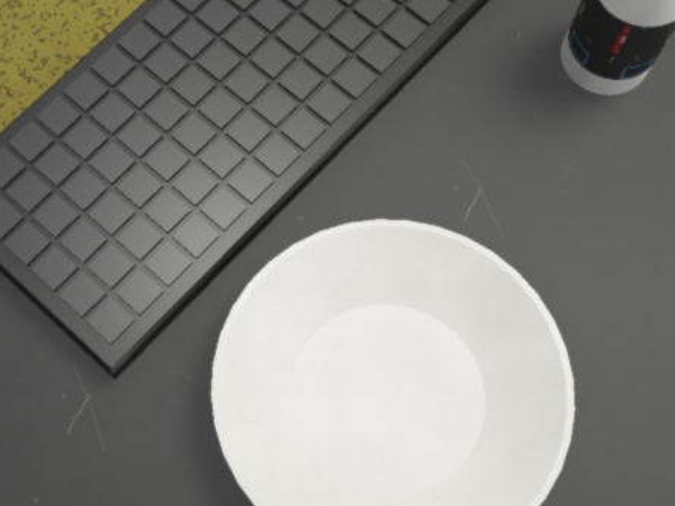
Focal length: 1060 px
[request] what is distance of the keyboard at (260, 67) to the camera
(in metres) Digits only.
[reply] 0.531
[request] Tell me the distance from the camera to the plate at (393, 396). (in metres) Digits only.
[reply] 0.489
[request] What's the spatial distance between the keyboard at (260, 67) and the plate at (393, 396), in metres? Digits only.
[reply] 0.177
[request] In three-dimensional space, how far apart are pixel (121, 200) and pixel (505, 290), in metres? Digits only.
[reply] 0.185
[request] What depth does the camera see pixel (468, 289) at, in metres? Digits only.
[reply] 0.498
[request] Report the depth value at pixel (121, 200). (in metres) Digits only.
[reply] 0.502
